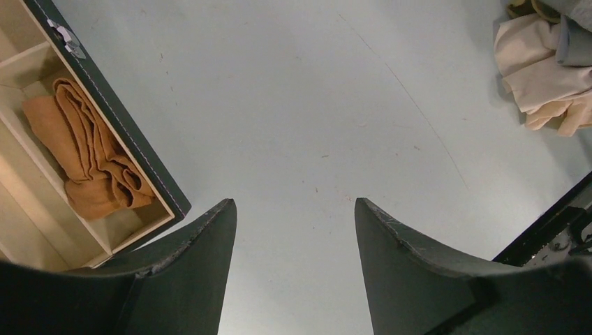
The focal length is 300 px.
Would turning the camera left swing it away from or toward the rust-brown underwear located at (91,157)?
Toward.
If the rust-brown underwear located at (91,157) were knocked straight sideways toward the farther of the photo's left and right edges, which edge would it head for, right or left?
Right.
